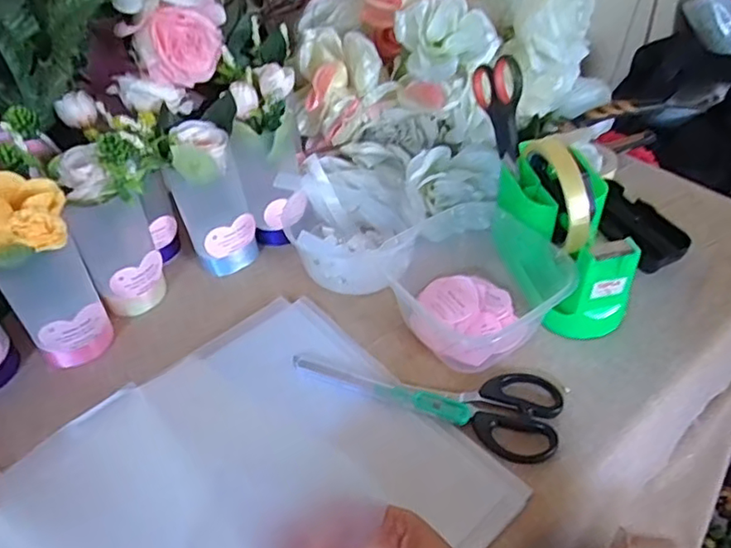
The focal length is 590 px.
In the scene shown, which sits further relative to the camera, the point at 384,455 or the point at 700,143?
the point at 700,143

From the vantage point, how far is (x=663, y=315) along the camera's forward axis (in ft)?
1.452

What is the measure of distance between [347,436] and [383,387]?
45 millimetres

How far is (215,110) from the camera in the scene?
0.448m

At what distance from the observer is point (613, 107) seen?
1.874 feet

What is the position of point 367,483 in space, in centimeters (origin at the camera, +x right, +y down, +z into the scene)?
(0.2, 12.7, 35.9)

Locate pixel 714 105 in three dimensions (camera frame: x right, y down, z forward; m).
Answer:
(0.500, -0.242, 0.829)

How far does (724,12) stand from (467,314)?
113.8 cm

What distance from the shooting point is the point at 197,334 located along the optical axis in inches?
18.32

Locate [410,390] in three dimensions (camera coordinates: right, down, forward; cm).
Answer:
(3.1, 8.0, 40.5)

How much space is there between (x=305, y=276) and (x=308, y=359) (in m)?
0.084

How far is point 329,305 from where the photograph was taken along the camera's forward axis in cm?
47.1

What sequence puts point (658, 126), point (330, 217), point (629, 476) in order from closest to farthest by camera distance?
point (629, 476)
point (330, 217)
point (658, 126)

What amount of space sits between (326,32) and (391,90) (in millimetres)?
75

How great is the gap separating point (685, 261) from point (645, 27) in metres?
0.878

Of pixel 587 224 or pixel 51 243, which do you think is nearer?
pixel 51 243

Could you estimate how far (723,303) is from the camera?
458 millimetres

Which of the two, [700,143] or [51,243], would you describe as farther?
[700,143]

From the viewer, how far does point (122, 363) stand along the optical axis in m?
0.445

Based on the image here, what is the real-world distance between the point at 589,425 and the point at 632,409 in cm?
3.7

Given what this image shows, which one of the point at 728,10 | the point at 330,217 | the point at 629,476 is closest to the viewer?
the point at 629,476

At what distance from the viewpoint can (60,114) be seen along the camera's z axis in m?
0.433

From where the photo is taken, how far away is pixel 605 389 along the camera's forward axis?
0.406 m
